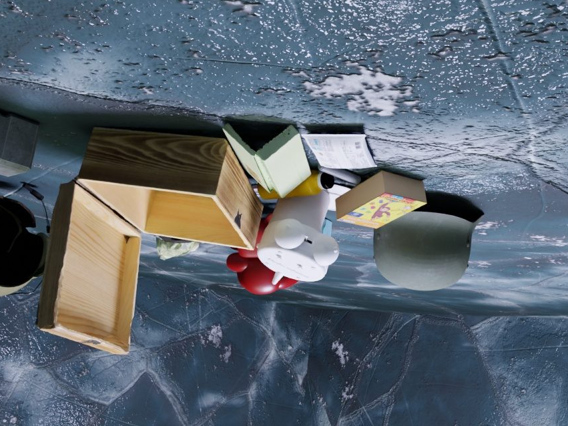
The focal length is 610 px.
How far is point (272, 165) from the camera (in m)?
0.893
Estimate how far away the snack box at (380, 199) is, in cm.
103.6
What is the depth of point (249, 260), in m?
1.289
